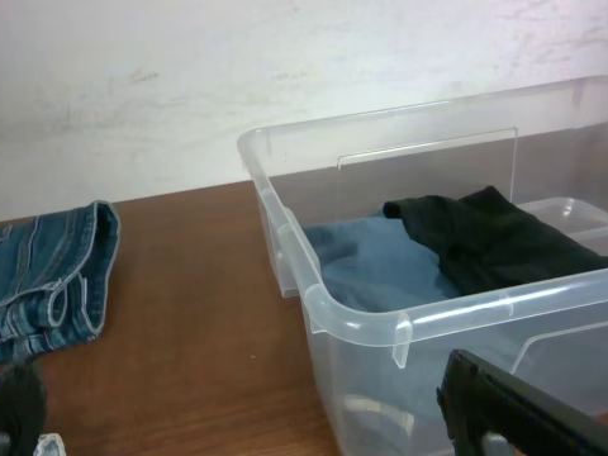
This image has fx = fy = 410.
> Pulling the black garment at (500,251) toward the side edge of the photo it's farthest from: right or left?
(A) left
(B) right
(A) left
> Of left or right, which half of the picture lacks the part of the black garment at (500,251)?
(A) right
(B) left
(B) left
